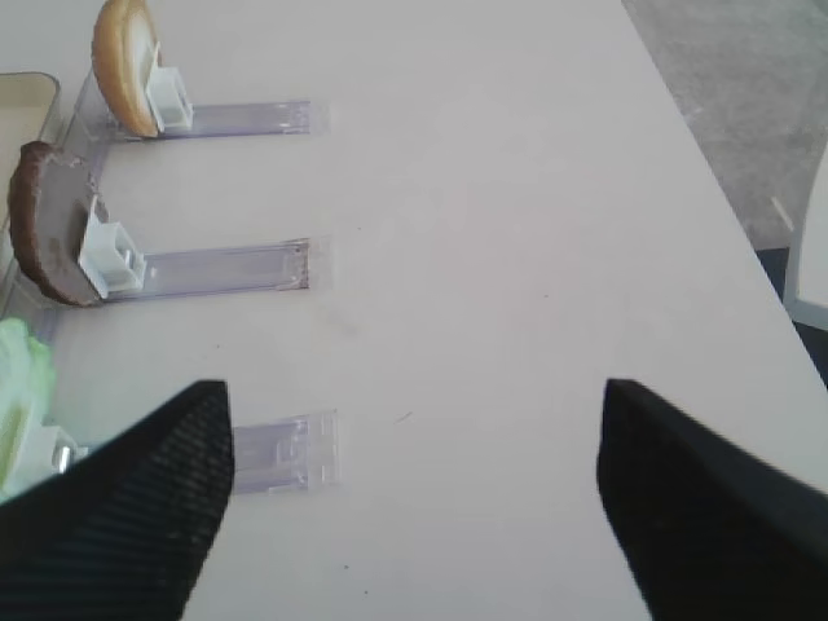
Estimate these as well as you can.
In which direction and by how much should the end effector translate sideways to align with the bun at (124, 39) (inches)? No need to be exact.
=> 7 left
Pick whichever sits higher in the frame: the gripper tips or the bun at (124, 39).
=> the bun at (124, 39)
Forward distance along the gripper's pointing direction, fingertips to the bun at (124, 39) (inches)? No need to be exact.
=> 13
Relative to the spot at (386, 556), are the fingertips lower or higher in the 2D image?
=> higher
